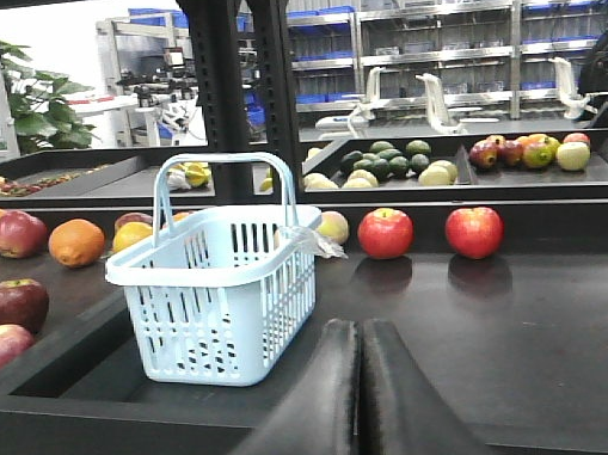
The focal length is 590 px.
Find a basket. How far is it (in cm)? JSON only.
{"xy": [221, 289], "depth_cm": 63.1}
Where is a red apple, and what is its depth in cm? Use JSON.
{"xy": [19, 301], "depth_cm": 83.1}
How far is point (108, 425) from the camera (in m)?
0.521
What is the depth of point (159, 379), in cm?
69.3
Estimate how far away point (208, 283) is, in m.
0.610
